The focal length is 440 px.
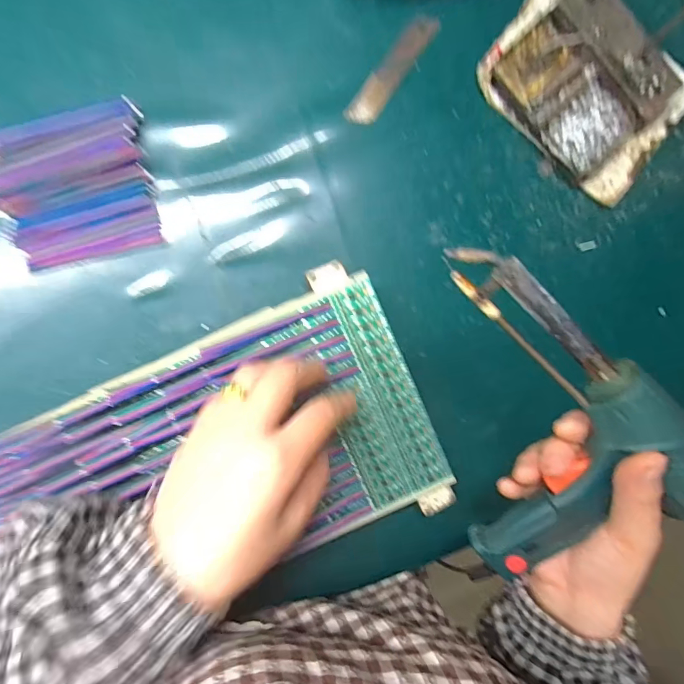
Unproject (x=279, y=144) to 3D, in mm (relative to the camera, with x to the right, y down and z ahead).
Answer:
(-48, -145, 335)

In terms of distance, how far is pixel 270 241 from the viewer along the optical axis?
1.094ft

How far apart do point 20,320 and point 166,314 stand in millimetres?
99

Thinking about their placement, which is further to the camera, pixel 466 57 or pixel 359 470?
pixel 466 57

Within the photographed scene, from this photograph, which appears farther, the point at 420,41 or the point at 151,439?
the point at 420,41

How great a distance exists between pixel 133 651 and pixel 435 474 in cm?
21.5

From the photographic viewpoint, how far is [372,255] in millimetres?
344

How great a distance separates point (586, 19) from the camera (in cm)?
34.4

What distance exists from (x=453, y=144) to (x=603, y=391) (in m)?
0.217

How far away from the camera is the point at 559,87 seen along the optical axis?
0.355 metres

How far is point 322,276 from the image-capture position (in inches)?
12.57

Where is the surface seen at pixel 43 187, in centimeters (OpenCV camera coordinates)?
(-20.4, -10.4, 30.0)

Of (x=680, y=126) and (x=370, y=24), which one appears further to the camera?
(x=680, y=126)

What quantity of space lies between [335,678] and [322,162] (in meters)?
0.328

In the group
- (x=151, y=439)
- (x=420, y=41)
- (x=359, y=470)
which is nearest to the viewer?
(x=151, y=439)

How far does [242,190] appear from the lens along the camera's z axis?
0.331 meters

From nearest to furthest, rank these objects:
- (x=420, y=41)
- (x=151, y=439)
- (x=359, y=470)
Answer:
1. (x=151, y=439)
2. (x=359, y=470)
3. (x=420, y=41)

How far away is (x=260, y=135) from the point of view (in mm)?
333

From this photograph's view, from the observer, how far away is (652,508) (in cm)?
23.0

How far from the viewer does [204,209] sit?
32.5 cm

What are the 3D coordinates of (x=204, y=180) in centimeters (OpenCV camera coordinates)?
(-10.1, -11.6, 32.5)

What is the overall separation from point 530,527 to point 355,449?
121 millimetres

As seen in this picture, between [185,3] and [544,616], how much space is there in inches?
18.85
